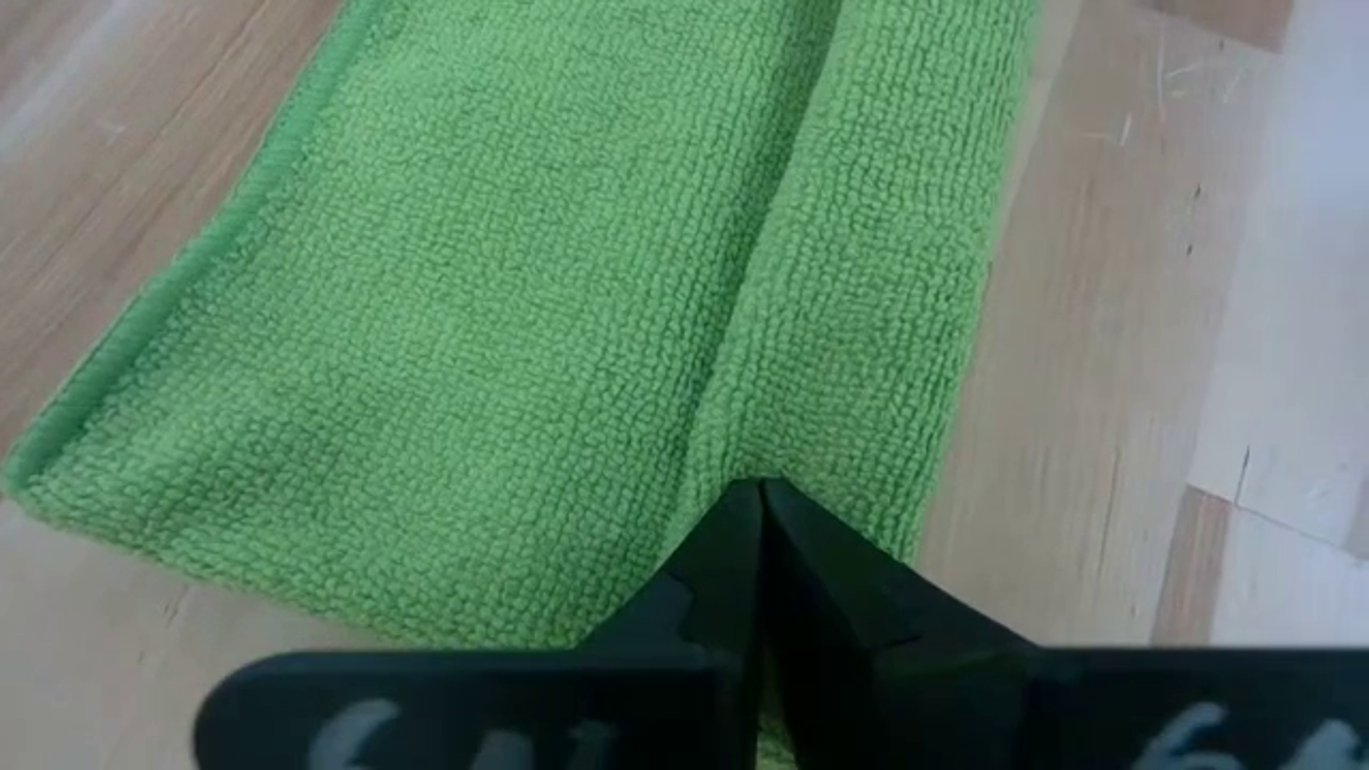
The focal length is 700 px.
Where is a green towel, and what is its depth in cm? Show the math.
Position in the image: (572, 287)
Opposite edges: (118, 322), (974, 322)
Apparent span = 974 − 118 = 856 px
Actual span ≈ 13.4 cm
Distance = focal length × actual span ÷ apparent span = 700 × 13.4 ÷ 856 = 11.0 cm
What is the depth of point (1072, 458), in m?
0.12
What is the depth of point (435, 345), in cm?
11.3
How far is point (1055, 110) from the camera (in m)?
0.14
